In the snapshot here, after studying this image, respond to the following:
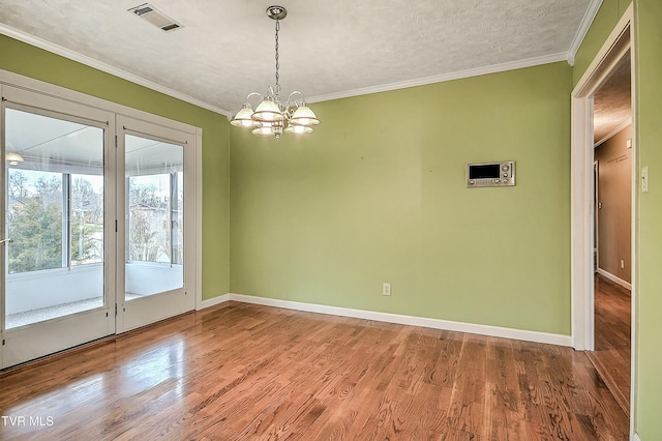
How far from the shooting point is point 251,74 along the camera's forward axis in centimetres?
364

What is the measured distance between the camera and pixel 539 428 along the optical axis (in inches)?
79.3

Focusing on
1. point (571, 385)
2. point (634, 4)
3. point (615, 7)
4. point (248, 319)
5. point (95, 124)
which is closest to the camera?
point (634, 4)

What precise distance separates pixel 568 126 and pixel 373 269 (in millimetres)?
2366

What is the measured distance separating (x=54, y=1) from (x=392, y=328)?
13.0ft

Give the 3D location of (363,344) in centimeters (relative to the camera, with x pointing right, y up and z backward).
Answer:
(31, -118, -333)

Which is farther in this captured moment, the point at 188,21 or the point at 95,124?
the point at 95,124

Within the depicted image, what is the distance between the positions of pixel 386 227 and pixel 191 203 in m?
2.47

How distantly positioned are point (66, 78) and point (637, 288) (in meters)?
4.49

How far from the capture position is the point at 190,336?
356cm

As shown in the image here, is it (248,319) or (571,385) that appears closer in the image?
(571,385)

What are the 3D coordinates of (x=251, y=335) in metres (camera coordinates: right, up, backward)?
(-0.81, -1.19, -3.58)

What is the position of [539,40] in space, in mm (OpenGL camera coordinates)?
(1761, 1516, -2945)

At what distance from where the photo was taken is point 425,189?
12.4 ft

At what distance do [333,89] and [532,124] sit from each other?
7.00 ft

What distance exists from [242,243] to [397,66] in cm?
305

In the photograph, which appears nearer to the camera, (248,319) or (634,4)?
(634,4)

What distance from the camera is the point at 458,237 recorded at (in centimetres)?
363

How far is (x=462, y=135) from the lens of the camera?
361cm

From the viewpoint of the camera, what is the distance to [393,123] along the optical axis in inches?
154

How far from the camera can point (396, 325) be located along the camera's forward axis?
12.7 feet

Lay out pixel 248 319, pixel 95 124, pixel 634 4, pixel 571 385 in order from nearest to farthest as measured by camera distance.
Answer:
pixel 634 4, pixel 571 385, pixel 95 124, pixel 248 319

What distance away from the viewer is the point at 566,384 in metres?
2.51
